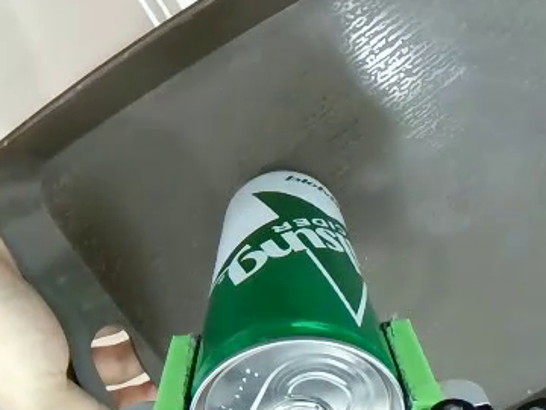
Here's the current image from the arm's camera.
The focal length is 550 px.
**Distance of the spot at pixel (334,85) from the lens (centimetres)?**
about 25.1 centimetres

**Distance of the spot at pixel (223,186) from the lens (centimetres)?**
about 26.9 centimetres

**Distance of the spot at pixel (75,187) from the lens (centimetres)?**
about 27.0 centimetres

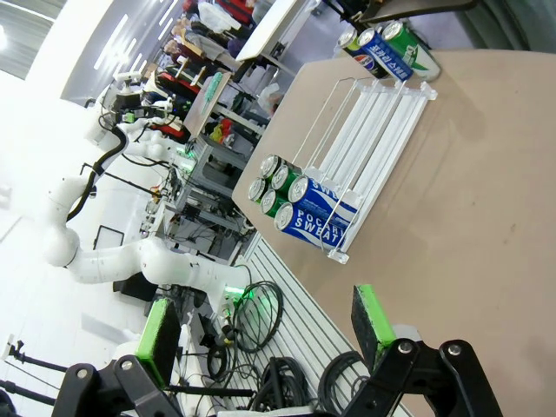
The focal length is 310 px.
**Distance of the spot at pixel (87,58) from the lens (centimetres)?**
about 347.4 centimetres

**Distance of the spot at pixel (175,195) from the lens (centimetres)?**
about 294.4 centimetres

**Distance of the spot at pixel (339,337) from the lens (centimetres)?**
about 70.8 centimetres

